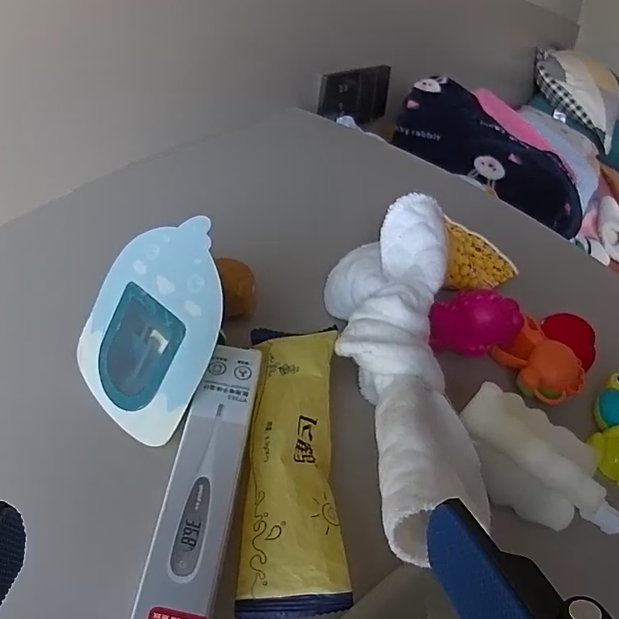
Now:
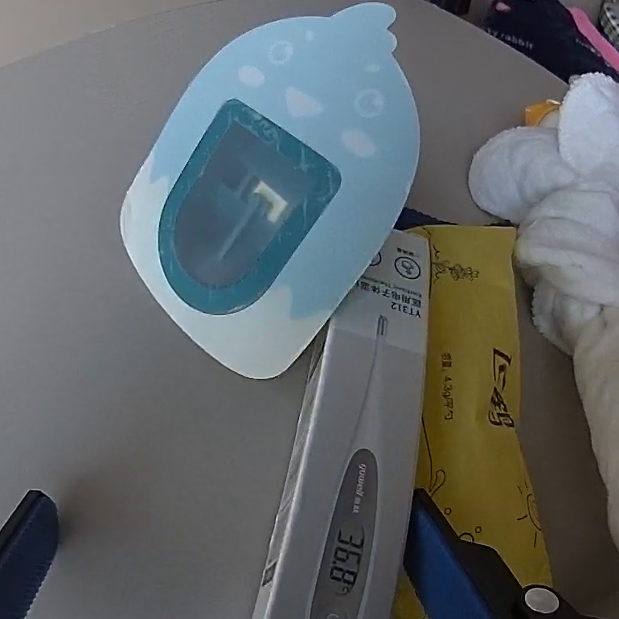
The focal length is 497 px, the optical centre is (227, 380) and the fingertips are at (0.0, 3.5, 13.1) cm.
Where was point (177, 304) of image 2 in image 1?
[111, 406]
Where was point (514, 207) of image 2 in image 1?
[349, 310]
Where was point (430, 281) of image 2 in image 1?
[259, 378]
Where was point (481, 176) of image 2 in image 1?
[330, 290]
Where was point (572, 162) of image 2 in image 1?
[390, 270]
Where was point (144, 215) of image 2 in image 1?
[89, 353]
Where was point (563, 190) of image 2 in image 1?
[371, 296]
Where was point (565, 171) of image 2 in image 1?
[376, 281]
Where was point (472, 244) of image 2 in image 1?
[296, 349]
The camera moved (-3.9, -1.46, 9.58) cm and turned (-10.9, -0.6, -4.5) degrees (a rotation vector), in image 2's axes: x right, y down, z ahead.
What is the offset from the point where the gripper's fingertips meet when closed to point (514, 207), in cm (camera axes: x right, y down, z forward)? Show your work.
Match in image 1: (349, 310)
Lens distortion: too large to triangulate
Depth by eye ≈ 17.0 cm
Right of the camera ≈ 11.7 cm
Down from the camera ≈ -7.1 cm
From the fingertips = (right, down, depth) − fingertips = (11.7, -7.1, 17.0) − (0.0, 3.5, 13.1) = (11.7, -10.6, 3.9) cm
Would the fingertips close on that exact spot? no
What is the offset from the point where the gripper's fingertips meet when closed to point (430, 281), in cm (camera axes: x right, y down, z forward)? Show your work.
Match in image 1: (259, 378)
Lens distortion: too large to triangulate
Depth by eye ≈ 13.9 cm
Right of the camera ≈ 6.1 cm
Down from the camera ≈ -3.0 cm
From the fingertips = (right, down, depth) − fingertips = (6.1, -3.0, 13.9) − (0.0, 3.5, 13.1) = (6.1, -6.5, 0.8) cm
Would the fingertips close on that exact spot? no
